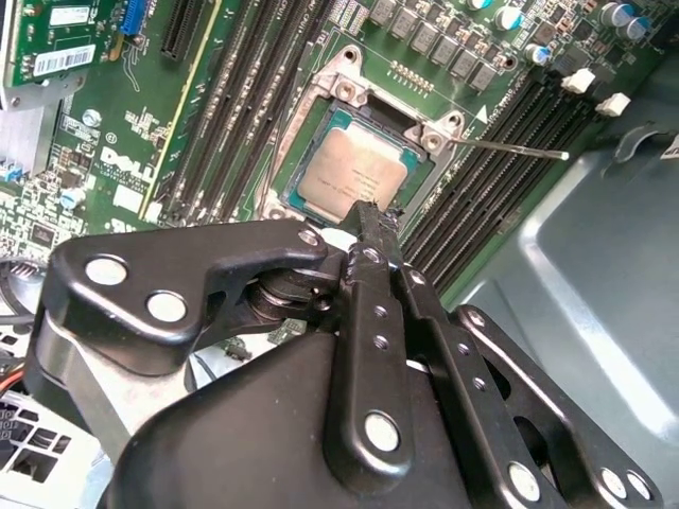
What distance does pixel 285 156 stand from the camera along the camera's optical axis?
0.670 feet

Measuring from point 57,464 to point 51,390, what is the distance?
207 millimetres

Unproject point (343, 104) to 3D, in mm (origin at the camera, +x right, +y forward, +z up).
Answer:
(2, 188, 66)

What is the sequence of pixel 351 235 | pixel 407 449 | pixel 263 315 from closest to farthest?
pixel 407 449, pixel 263 315, pixel 351 235

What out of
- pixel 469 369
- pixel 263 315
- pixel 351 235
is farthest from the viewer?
pixel 351 235

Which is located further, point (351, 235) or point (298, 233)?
point (351, 235)

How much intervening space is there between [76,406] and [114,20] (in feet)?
0.486

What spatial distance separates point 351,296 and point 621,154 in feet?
0.514

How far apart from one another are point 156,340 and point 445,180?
174mm

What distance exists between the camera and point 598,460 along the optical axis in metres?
0.083

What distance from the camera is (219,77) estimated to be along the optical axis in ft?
0.597

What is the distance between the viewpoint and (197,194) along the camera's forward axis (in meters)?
0.211

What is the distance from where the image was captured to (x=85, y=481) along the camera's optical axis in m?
0.206

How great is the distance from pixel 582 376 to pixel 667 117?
0.368 feet

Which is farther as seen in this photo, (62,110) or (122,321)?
(62,110)

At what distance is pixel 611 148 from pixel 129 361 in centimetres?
21.5

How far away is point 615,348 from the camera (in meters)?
0.148

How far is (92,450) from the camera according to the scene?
24.4 centimetres

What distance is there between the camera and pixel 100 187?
21.4 centimetres

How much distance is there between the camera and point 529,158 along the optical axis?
20.0cm

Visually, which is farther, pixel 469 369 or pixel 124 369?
pixel 469 369

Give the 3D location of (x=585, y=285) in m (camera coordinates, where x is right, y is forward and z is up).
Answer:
(0.103, 0.174, -0.014)

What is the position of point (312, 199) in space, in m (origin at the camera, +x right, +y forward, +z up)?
(-0.013, 0.207, 0.026)
